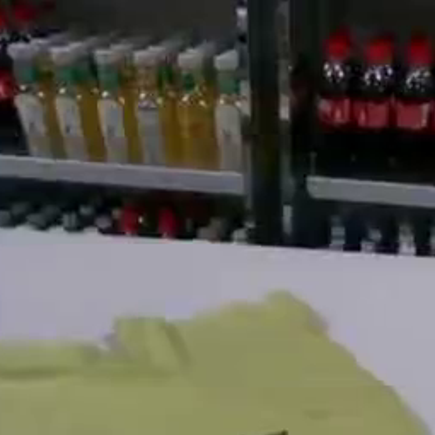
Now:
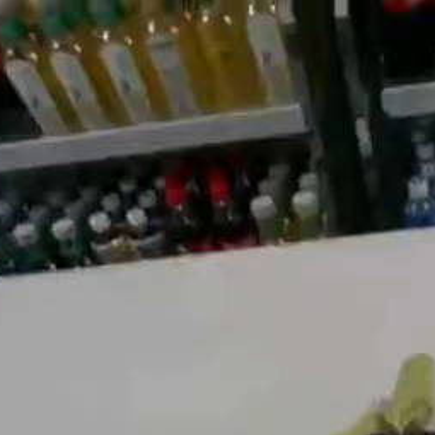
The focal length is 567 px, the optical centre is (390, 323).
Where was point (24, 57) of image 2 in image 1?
[33, 93]
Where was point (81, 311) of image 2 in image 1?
[69, 254]
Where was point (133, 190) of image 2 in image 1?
[91, 214]
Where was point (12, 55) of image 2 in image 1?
[24, 90]
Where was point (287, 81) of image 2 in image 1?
[238, 156]
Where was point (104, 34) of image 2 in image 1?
[104, 92]
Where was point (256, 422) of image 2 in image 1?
[171, 314]
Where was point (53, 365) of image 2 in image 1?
[49, 276]
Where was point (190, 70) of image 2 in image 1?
[164, 132]
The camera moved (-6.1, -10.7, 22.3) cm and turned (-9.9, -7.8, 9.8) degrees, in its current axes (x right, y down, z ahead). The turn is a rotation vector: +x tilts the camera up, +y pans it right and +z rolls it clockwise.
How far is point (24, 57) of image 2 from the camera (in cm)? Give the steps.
In image 1: (33, 93)
Lens distortion: too large to triangulate
Depth by eye: about 80.0 cm
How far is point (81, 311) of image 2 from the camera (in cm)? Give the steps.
In image 1: (69, 254)
Lens distortion: small
Without the rotation = (69, 254) rotated by (9.9, 7.8, -9.8) degrees = (142, 208)
Disparity in y = 208 - 311 = -103 px
Pixels from centre = 208 - 323 = -115 px
Depth = (focal length * move down - pixels from centre * move ahead) / disparity = (567 * (-10.7) - (-115) * 22.3) / (-103) = (-6066.9 - (-2564.5)) / (-103) = -3502.4 / (-103) = 34.0 cm
